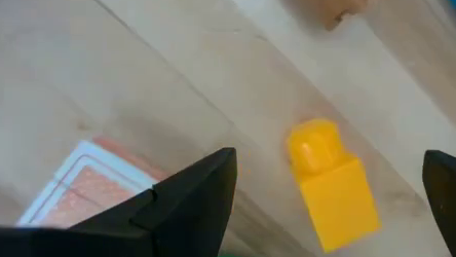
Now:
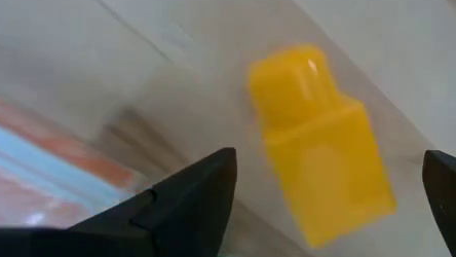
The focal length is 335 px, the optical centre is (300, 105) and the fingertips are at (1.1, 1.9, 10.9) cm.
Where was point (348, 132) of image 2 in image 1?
[353, 178]
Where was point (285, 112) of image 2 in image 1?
[310, 163]
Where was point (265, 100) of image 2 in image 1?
[298, 154]
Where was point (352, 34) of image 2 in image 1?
[355, 110]
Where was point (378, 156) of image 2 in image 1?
[371, 194]
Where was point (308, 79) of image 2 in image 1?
[326, 141]
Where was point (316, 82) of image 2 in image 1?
[331, 143]
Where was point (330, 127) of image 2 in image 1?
[342, 176]
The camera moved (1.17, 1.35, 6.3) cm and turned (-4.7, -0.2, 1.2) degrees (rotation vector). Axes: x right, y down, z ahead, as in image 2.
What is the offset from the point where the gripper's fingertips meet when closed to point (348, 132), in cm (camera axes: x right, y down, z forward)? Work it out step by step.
Same point in image 1: (353, 178)
Lens distortion: small
Corrected for the turn = (353, 178) rotated by (4.7, 0.2, -1.2) degrees = (355, 149)
Disparity in y = 149 - 132 = 17 px
Pixels from centre = 149 - 105 = 44 px
Depth = (focal length * move down - pixels from centre * move ahead) / disparity = (335 * 1.35 - 44 * 6.3) / 17 = (452.25 - 277.2) / 17 = 175.05 / 17 = 10.3 cm
Right of the camera = (x - centre x) * depth / focal length = (348 - 300) * 10.3 / 335 = 1.5 cm
Down from the camera = (y - centre y) * depth / focal length = (132 - 105) * 10.3 / 335 = 0.8 cm
From the fingertips = (right, down, depth) - fingertips = (1.5, 0.8, 10.3) - (1.1, 1.9, 10.9) = (0.4, -1.1, -0.6) cm
Between the fingers? maybe
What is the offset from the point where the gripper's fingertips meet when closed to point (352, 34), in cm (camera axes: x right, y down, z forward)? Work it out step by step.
Same point in image 1: (355, 110)
Lens distortion: small
Corrected for the turn = (355, 110) rotated by (4.7, 0.2, -1.2) degrees = (356, 81)
Disparity in y = 81 - 34 = 47 px
Pixels from centre = 81 - 105 = -24 px
Depth = (focal length * move down - pixels from centre * move ahead) / disparity = (335 * 1.35 - (-24) * 6.3) / 47 = (452.25 - (-151.2)) / 47 = 603.45 / 47 = 12.8 cm
Right of the camera = (x - centre x) * depth / focal length = (352 - 300) * 12.8 / 335 = 2.0 cm
Down from the camera = (y - centre y) * depth / focal length = (34 - 105) * 12.8 / 335 = -2.7 cm
From the fingertips = (right, down, depth) - fingertips = (2.0, -2.7, 12.8) - (1.1, 1.9, 10.9) = (0.9, -4.6, 1.9) cm
Between the fingers? no
